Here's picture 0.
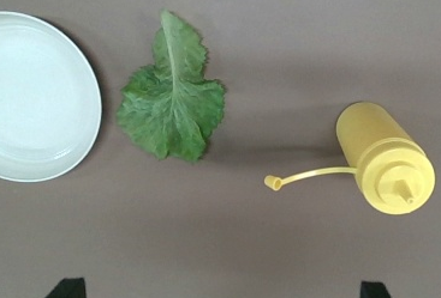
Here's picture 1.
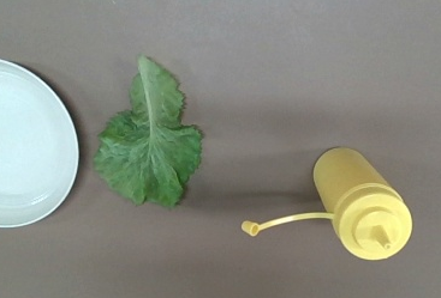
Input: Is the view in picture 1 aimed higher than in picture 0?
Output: yes
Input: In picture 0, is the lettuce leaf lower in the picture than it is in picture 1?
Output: no
